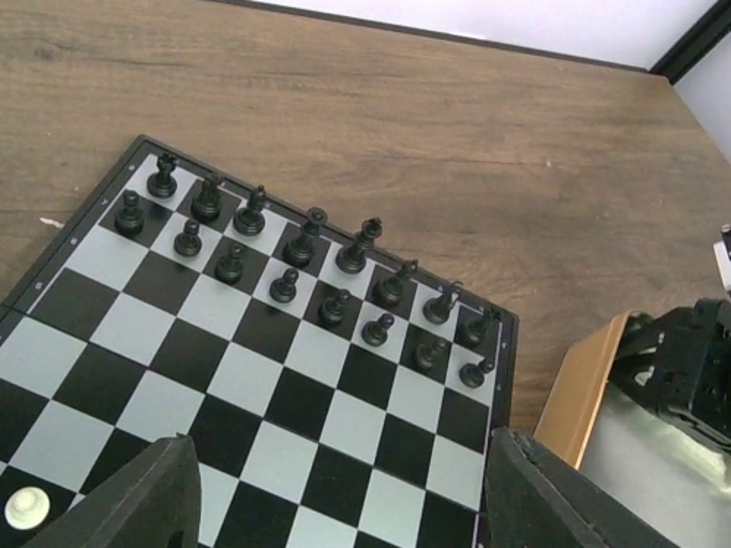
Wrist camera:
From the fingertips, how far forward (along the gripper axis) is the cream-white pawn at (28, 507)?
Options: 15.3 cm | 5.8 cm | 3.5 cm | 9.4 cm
9.4 cm

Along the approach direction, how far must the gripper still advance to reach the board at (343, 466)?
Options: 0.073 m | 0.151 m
0.151 m

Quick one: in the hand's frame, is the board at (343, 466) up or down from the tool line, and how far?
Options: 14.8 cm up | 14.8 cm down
14.8 cm down

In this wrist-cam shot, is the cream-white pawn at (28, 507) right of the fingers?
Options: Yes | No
No

